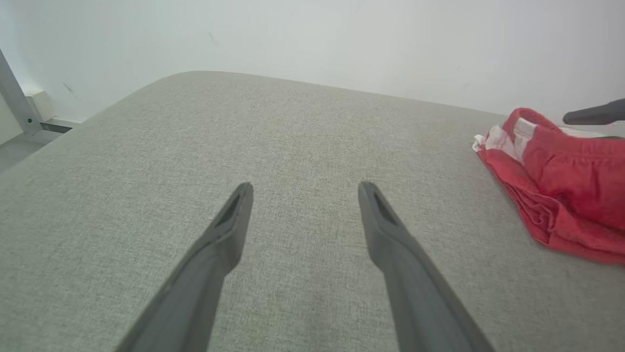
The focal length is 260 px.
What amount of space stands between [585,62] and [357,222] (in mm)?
715

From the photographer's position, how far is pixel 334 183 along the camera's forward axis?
0.246 meters

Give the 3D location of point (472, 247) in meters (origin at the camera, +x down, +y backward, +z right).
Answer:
(0.057, -0.209, 0.128)

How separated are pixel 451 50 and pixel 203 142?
575 millimetres

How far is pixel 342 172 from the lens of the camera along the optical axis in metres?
0.258

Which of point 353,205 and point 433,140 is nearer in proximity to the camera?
point 353,205

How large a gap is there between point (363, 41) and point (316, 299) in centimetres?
57.7

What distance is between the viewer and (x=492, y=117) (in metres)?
0.431

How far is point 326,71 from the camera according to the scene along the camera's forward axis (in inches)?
24.92

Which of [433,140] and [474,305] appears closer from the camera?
[474,305]

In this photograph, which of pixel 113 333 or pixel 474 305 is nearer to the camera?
pixel 113 333

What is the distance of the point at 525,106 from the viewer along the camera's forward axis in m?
0.630

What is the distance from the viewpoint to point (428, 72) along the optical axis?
613 mm

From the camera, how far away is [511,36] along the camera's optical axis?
21.82 inches

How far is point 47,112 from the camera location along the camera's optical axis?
699mm

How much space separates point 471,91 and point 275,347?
2.271 ft

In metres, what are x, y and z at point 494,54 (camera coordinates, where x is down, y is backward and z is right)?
(-0.266, -0.577, 0.398)
